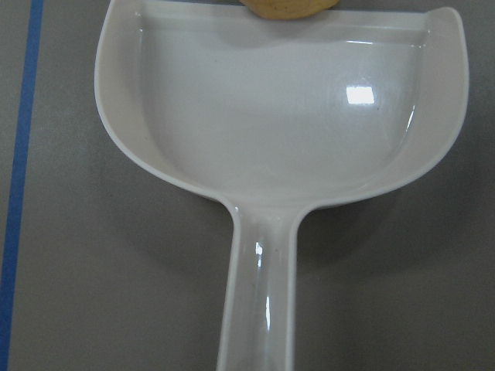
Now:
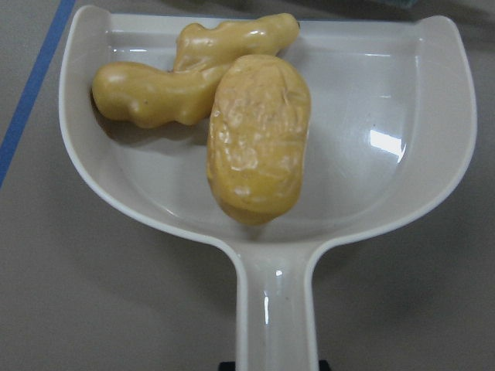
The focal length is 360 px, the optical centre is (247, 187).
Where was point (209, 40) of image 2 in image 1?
moved
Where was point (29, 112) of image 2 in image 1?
[19, 227]
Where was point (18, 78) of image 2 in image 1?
[0, 197]
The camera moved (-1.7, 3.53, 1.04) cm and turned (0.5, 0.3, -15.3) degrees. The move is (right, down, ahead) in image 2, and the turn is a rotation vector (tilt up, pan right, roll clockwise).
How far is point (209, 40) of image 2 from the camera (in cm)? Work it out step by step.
Match in image 1: it moved, so can't triangulate
Depth by eye ≈ 20.4 cm
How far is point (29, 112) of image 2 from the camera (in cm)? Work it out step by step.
Match in image 1: (19, 227)
Lens distortion: small
Without the rotation = (19, 227) rotated by (-0.5, -0.3, 15.3) degrees = (13, 168)
Parallax in y = 168 - 112 = 56 px
Pixels from centre = 168 - 187 = -19 px
Depth = (focal length × move down - pixels from centre × move ahead) / parallax = (360 × 3.53 - (-19) × 1.04) / 56 = (1270.8 - (-19.76)) / 56 = 1290.56 / 56 = 23.0 cm
